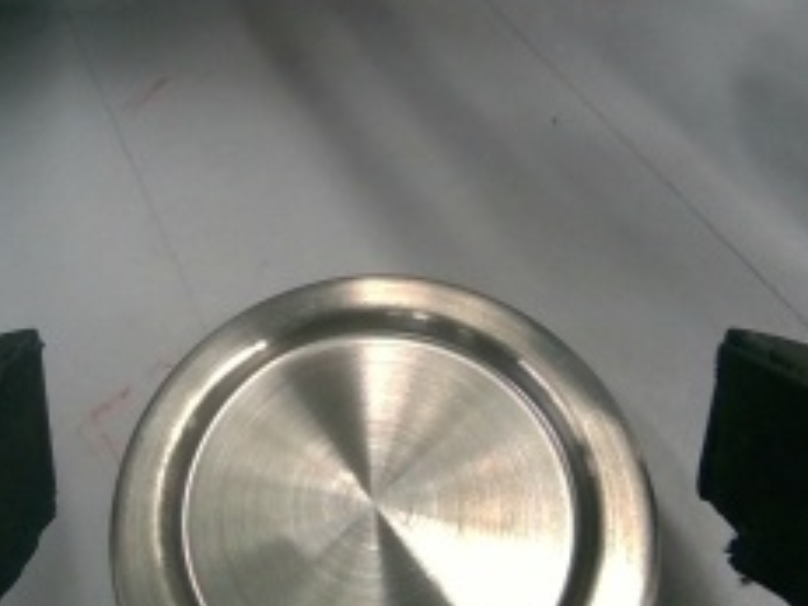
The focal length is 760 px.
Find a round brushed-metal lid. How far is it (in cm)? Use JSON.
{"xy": [386, 551], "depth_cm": 9.8}
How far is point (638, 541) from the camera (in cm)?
9.3
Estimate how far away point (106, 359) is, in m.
0.14
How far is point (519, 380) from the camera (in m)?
0.11
